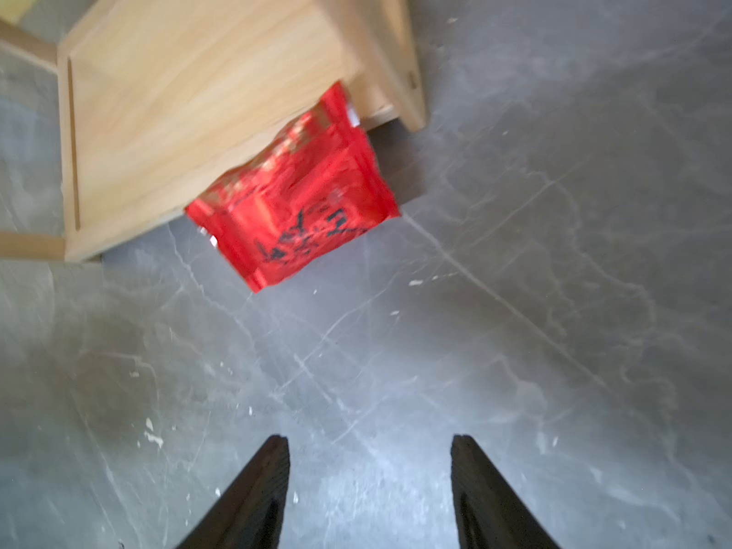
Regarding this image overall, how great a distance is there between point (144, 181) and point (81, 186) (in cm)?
8.7

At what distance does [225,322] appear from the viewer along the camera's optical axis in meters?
0.210

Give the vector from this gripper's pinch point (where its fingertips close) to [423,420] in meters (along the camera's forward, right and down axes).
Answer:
(0.055, 0.028, 0.015)

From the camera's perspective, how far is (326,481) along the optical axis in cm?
17.0

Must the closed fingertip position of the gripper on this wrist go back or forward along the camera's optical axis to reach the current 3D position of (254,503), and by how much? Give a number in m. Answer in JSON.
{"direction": "back", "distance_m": 0.023}

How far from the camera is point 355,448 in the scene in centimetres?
16.4

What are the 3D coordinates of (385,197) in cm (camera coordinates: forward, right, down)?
(14.0, 0.9, -3.2)

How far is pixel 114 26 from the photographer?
249 millimetres

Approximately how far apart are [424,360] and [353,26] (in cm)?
12.7

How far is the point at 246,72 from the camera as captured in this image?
0.610 ft

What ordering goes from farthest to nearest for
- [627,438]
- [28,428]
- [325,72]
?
[28,428], [325,72], [627,438]

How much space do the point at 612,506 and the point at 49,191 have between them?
1.689 ft

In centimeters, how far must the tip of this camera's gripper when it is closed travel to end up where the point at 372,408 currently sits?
6.8

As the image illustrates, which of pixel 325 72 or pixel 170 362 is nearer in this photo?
pixel 325 72

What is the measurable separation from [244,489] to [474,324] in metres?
0.108

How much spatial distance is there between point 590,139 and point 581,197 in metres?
0.022

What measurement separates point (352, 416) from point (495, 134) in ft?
0.488

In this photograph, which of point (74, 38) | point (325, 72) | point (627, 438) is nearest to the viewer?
point (627, 438)

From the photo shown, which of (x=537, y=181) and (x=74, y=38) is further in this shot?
(x=74, y=38)

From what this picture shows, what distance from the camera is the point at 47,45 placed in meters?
0.271

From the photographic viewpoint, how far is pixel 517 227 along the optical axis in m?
0.137

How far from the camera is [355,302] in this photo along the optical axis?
16.9 cm

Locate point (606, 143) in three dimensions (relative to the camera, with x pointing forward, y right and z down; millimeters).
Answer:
(124, 97, -49)

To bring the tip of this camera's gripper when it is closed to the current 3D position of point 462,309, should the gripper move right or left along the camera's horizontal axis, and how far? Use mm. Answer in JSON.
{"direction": "right", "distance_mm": 45}

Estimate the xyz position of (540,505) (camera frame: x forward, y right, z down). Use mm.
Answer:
(127, 72, 89)

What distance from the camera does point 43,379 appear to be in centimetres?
31.8

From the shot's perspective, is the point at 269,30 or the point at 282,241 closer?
the point at 282,241
